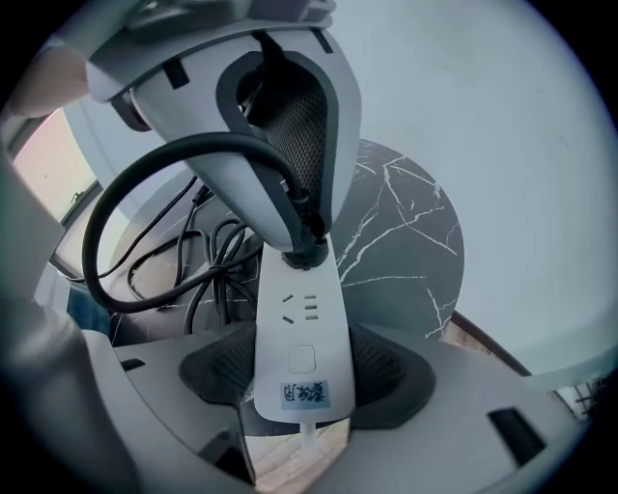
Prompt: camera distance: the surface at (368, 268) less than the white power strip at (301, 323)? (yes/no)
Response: No.

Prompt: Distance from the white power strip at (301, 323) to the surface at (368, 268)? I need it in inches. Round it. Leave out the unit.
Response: 3

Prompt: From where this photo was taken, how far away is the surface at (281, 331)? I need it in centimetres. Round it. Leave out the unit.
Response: 8

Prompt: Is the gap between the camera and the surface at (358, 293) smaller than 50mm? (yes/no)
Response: No.

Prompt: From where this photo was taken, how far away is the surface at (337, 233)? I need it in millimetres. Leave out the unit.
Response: 155

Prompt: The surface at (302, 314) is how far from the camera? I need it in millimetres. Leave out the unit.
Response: 87

